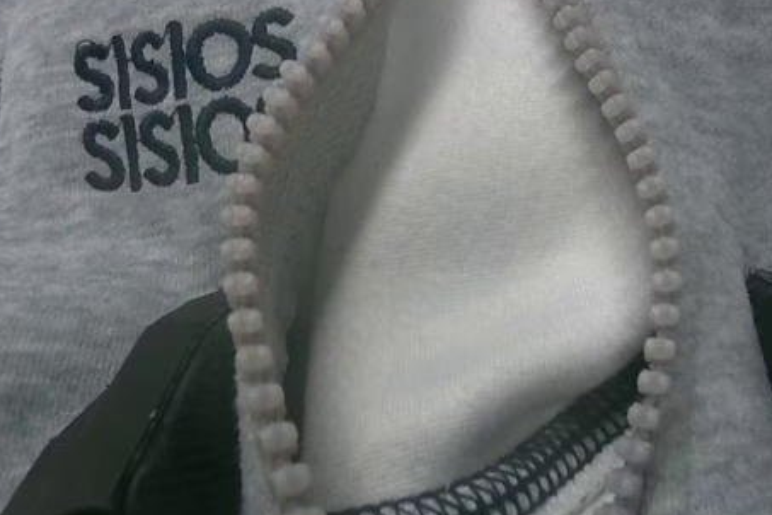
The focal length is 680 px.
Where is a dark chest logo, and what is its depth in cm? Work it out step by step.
Pixel: (147, 140)
Edges: (178, 22), (199, 177)
Apparent size = √((199 − 178)² + (177 − 22)²) = 156 px
Actual size ≈ 2.4 cm
Distance = focal length × actual size ÷ apparent size = 680 × 2.4 ÷ 156 = 10.5 cm
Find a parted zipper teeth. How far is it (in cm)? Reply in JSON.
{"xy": [268, 430], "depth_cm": 6.8}
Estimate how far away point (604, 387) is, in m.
0.08
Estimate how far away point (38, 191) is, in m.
0.10
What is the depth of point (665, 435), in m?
0.07
